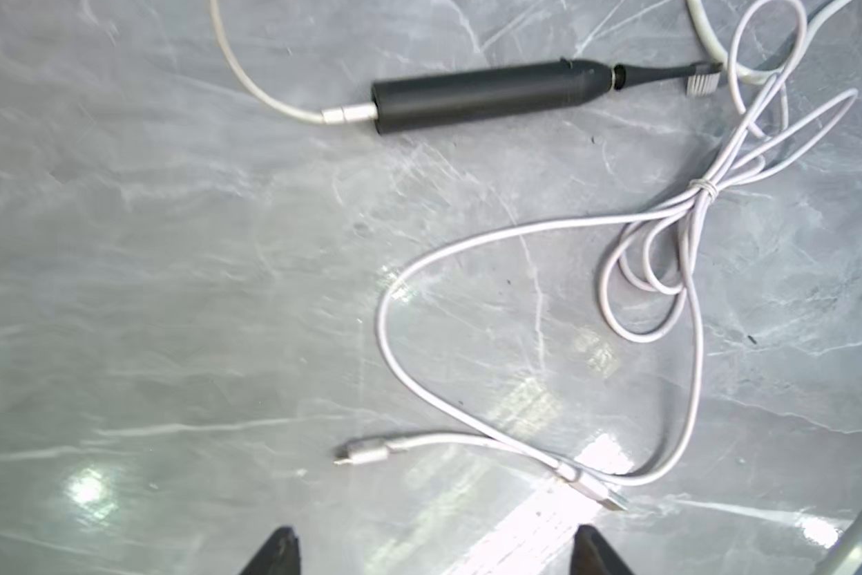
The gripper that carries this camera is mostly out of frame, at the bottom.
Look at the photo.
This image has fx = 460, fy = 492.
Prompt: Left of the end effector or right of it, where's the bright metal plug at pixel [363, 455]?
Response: left

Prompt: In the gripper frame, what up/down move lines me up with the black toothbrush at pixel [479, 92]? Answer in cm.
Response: up 6.4 cm

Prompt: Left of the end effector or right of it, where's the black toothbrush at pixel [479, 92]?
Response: right

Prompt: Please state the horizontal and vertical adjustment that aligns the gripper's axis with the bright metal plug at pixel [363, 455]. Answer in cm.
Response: left 3.4 cm / down 7.2 cm

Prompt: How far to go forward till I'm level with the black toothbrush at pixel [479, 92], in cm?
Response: 19.7 cm

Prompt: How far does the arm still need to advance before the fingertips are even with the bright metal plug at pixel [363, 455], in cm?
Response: 9.6 cm

